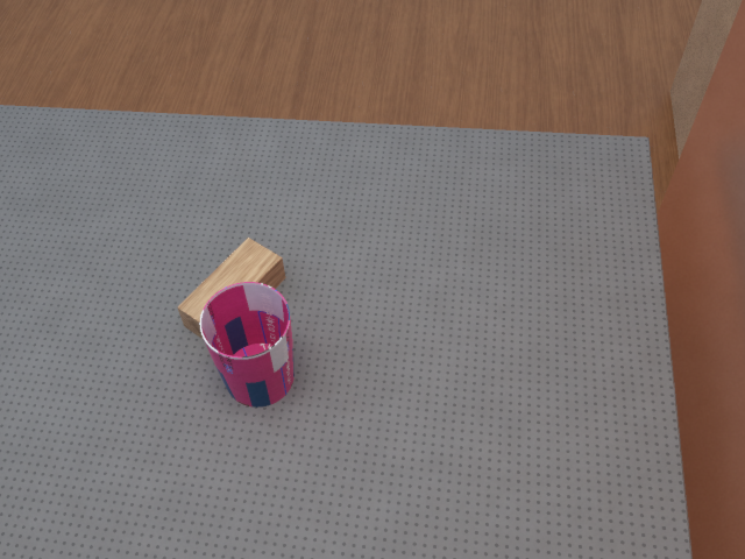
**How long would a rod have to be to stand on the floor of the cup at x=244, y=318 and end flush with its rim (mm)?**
114mm

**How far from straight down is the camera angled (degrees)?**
36°

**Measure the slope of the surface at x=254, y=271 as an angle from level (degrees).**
0°

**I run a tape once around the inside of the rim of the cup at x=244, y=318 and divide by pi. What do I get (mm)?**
92mm

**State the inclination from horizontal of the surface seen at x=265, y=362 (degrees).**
88°

